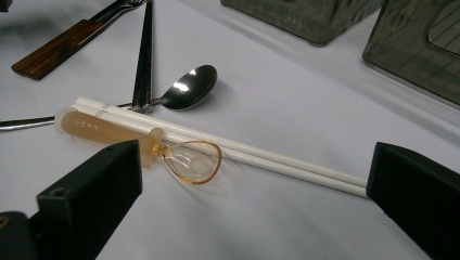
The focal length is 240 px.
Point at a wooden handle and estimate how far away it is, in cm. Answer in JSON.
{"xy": [39, 63], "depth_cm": 22.6}
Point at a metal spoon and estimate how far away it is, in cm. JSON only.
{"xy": [189, 90], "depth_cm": 18.1}
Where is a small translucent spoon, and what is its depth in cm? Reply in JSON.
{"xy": [192, 158], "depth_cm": 15.2}
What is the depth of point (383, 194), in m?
0.083
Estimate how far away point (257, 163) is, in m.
0.144
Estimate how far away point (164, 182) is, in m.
0.146
